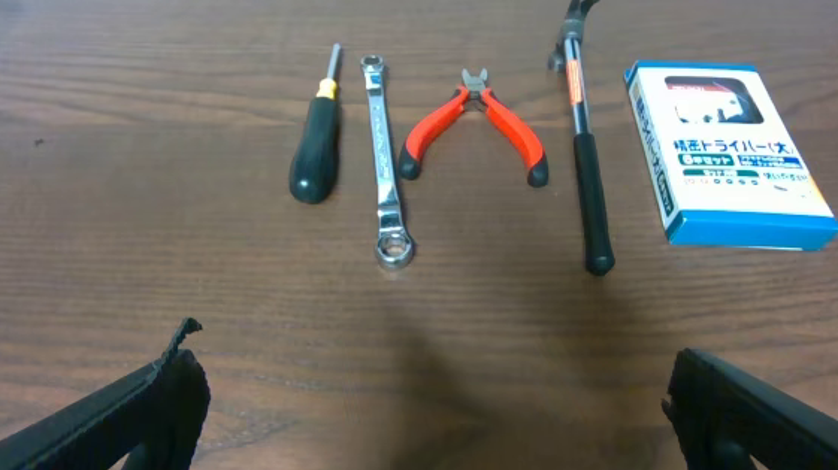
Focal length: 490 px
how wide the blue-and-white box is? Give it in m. Approximately 0.078 m
